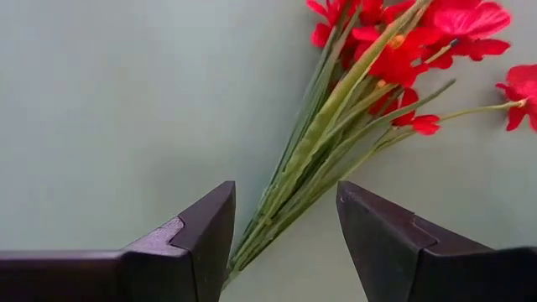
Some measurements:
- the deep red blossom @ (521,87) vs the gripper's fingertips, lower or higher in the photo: higher
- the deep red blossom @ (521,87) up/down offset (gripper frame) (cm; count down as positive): -3.5
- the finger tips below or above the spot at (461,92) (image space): below
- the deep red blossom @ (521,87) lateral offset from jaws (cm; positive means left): -12.6
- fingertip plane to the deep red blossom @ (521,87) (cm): 5.2
